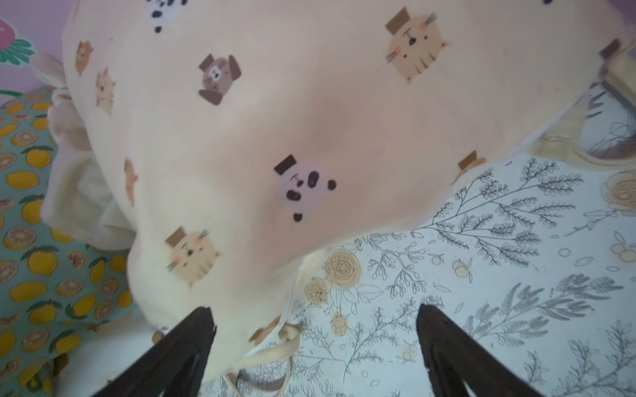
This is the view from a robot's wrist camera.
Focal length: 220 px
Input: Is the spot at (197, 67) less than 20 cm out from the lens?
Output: Yes
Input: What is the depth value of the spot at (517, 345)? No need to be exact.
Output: Depth: 18 cm.
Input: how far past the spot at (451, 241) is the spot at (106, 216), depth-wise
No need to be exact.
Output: Just about 4 cm.
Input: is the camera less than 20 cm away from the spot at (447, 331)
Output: Yes
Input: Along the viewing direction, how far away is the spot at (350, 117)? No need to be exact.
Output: It's about 13 cm away.
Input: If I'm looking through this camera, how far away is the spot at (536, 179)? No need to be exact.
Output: Estimated at 17 cm.
